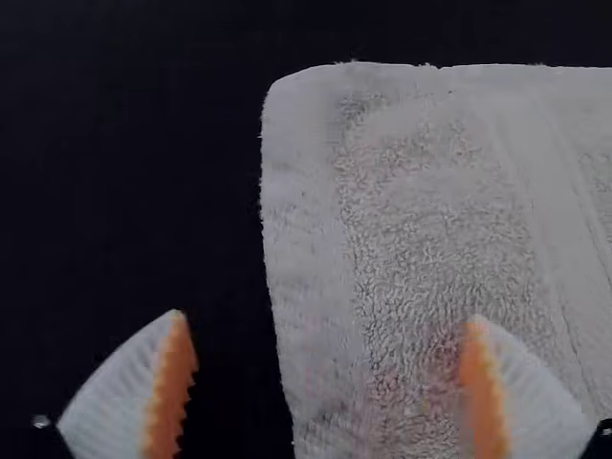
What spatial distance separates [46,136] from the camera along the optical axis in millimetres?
185

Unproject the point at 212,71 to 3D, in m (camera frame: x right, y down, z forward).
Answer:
(-0.047, -0.068, 0.200)

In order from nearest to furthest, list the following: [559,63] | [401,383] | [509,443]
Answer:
[509,443], [401,383], [559,63]

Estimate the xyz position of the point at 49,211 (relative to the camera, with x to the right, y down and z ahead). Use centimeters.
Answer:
(-10.6, -1.0, 17.3)

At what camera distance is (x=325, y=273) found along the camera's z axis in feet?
0.53

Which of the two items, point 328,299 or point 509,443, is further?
point 328,299

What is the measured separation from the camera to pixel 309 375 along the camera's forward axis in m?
0.16

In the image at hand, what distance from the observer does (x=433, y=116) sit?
196mm

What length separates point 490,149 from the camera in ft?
0.62

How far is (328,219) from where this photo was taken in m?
0.17

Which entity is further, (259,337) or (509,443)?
(259,337)

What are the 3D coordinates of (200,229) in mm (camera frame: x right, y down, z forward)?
(-44, -3, 176)

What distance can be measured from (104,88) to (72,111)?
0.02m

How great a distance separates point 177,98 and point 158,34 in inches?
1.65

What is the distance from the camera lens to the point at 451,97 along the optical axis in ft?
0.66

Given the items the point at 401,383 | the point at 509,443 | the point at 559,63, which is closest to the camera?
the point at 509,443

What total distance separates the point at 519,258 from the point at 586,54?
123 millimetres

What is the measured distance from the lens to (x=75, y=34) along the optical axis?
208 mm

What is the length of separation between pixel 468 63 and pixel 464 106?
0.03m

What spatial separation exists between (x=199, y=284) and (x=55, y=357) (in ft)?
0.20

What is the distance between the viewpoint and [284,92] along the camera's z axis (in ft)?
0.62

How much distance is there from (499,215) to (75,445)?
154 mm

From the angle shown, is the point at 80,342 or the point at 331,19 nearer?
the point at 80,342
